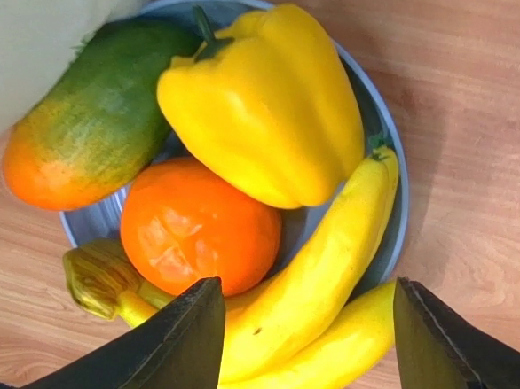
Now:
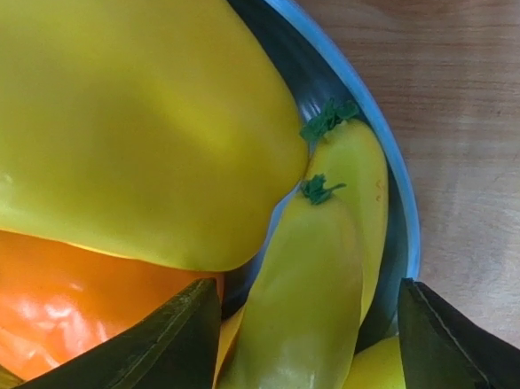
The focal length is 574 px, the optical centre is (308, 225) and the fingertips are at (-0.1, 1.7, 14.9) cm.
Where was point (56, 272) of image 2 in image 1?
[205, 199]
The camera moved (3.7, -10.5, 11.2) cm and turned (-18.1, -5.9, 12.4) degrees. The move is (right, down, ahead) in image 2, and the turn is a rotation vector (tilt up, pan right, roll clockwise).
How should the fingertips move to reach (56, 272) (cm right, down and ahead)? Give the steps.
In image 1: (205, 199)
Lens distortion: small
Without the rotation = (205, 199) rotated by (18.1, 5.9, -12.4) degrees = (237, 29)
Disparity in y = 29 - 272 = -243 px
Pixels from centre = 29 - 225 = -196 px
Depth = (focal length * move down - pixels from centre * move ahead) / disparity = (574 * (-10.5) - (-196) * 11.2) / (-243) = (-6027 - (-2195.2)) / (-243) = -3831.8 / (-243) = 15.8 cm
Right of the camera = (x - centre x) * depth / focal length = (56 - 308) * 15.8 / 574 = -6.9 cm
Down from the camera = (y - centre y) * depth / focal length = (272 - 225) * 15.8 / 574 = 1.3 cm
From the fingertips = (right, down, depth) - fingertips = (-6.9, 1.3, 15.8) - (-0.1, 1.7, 14.9) = (-6.8, -0.4, 0.9) cm
Between the fingers? no
